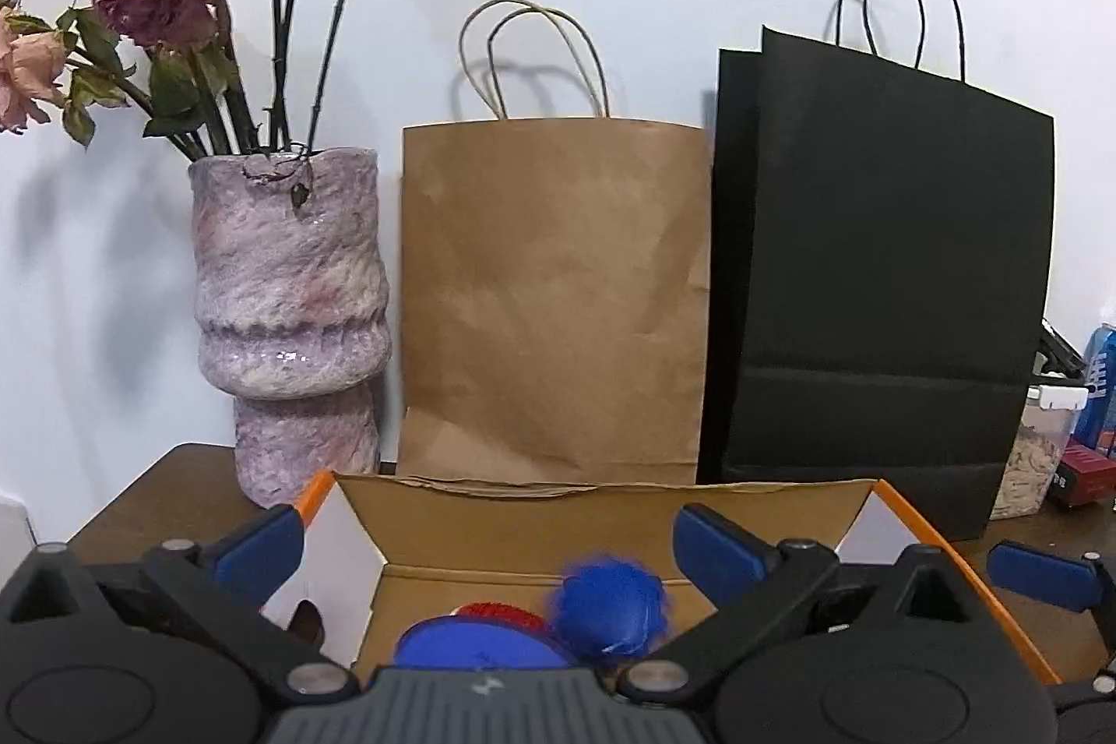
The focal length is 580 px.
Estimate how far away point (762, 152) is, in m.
0.280
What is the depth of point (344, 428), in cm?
37.7
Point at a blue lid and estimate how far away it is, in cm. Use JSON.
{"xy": [478, 641], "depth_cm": 19.0}
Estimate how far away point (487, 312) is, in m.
0.369
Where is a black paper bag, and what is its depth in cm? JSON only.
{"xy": [875, 298], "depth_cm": 29.1}
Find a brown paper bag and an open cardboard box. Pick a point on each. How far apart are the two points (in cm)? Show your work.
Brown paper bag: pixel (556, 298), depth: about 35.5 cm
Open cardboard box: pixel (572, 516), depth: about 30.5 cm
Gap in the image plane: about 12.3 cm
Depth gap = 35.5 - 30.5 = 5.0 cm
Total distance = sqrt(gap in the image plane^2 + depth gap^2) = sqrt(12.3^2 + 5.0^2) = 13.3 cm
